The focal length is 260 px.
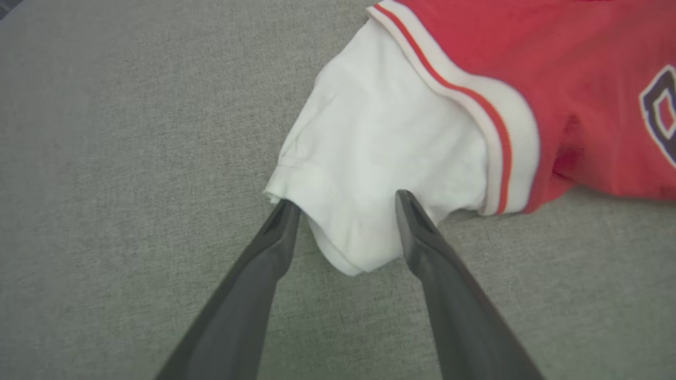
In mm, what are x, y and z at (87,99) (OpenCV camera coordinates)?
(-157, -52, 154)

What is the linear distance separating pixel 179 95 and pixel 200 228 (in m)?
0.080

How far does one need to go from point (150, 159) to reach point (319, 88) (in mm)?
98

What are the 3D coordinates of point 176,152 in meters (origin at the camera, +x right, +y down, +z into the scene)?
(-0.086, -0.016, 0.136)

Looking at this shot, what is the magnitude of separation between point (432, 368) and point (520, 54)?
6.03 inches

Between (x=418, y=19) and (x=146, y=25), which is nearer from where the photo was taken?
(x=418, y=19)

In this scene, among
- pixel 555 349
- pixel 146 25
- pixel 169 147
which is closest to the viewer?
pixel 555 349

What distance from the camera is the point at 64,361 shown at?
112 mm

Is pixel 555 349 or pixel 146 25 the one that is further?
pixel 146 25

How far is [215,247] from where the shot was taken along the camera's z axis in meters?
0.121

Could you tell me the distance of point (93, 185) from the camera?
13.5 centimetres

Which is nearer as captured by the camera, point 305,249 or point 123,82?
point 305,249

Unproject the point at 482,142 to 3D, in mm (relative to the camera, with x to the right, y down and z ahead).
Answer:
(61, -17, 108)

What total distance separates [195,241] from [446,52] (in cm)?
16.0

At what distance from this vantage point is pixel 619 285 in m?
0.107

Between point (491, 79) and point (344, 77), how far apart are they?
71 mm

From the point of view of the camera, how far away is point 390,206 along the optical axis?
0.113 meters

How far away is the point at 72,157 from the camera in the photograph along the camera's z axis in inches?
5.59

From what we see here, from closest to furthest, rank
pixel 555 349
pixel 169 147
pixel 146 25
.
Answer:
pixel 555 349 < pixel 169 147 < pixel 146 25

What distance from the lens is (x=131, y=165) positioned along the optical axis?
0.136m

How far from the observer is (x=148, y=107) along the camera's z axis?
0.146 metres

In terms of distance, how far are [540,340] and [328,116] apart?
0.136m

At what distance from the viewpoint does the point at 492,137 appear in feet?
0.345
